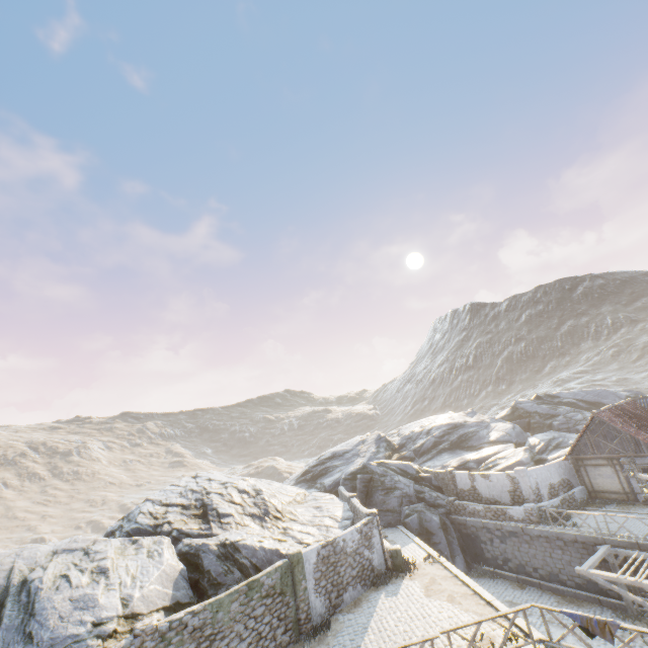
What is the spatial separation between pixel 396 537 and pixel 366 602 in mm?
8616

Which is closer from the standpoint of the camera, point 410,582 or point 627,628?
point 627,628

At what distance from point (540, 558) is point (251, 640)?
59.4ft

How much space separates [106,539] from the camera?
16188 millimetres

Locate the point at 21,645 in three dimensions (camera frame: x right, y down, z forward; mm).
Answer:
(-9853, 10480, 10562)

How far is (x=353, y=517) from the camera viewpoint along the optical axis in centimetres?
2414

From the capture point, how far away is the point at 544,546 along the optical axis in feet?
66.3

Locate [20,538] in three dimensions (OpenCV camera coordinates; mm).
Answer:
(-65808, 46472, 70312)

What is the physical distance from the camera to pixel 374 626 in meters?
14.0

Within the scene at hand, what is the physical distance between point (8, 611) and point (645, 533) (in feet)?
95.4

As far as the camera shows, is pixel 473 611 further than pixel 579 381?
No

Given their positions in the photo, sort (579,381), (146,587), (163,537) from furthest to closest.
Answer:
(579,381) > (163,537) > (146,587)

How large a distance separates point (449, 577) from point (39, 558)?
64.2ft

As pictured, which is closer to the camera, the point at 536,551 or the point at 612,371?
the point at 536,551

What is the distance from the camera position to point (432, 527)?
2484 centimetres

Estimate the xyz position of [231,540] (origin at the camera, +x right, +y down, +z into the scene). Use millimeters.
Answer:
(-4852, 11321, 16969)

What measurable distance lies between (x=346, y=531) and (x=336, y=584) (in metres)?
2.37

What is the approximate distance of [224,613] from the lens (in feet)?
41.5

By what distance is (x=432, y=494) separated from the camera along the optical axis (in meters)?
27.6

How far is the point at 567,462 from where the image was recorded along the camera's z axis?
79.7 ft

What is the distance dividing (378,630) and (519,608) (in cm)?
592

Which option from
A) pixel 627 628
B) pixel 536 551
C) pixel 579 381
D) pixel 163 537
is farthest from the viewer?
pixel 579 381

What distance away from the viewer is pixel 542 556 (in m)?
20.2
